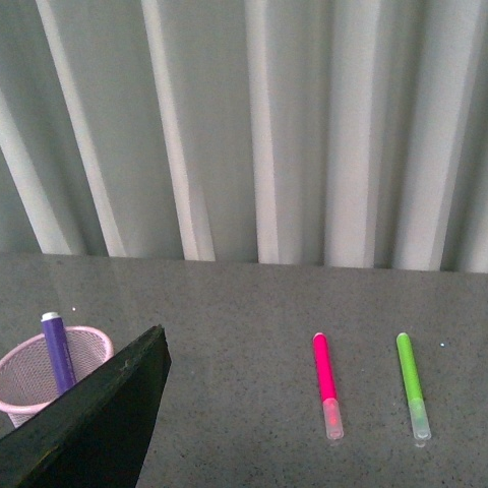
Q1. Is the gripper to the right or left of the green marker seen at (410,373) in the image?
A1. left

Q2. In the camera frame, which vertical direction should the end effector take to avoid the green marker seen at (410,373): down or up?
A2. up

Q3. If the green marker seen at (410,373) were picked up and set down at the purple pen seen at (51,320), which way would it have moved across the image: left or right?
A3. left

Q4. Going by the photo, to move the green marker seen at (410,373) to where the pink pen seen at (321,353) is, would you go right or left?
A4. left

